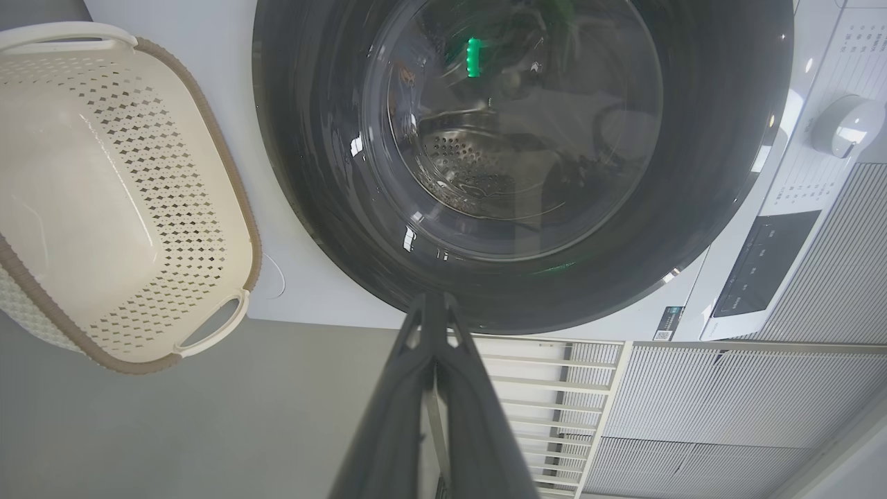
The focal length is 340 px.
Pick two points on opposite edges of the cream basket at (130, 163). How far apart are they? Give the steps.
Real size ≈ 29.8 cm
Edge pixels: (130, 35), (130, 373)
Apparent size = 373 - 35 = 338 px
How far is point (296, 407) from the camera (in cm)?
71.8
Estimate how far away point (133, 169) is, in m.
0.403
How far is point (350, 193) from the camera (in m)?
0.376
